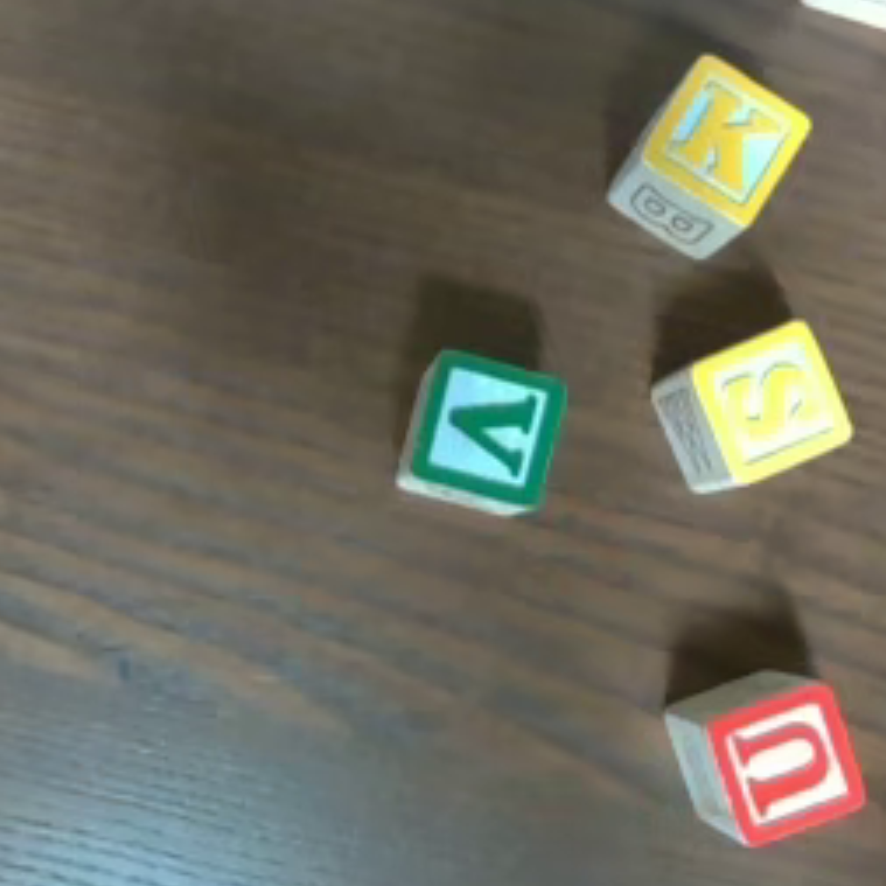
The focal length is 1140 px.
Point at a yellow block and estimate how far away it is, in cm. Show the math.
Location: (726, 138)
Edges: (671, 105), (780, 175)
Span in the image = √((780 - 671)² + (175 - 105)²) = 130 px
Actual span ≈ 3.0 cm
Distance = focal length · actual span / span in the image = 1140 · 3.0 / 130 = 26.3 cm
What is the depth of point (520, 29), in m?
0.29
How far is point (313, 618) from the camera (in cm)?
28.6
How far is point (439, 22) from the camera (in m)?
0.29
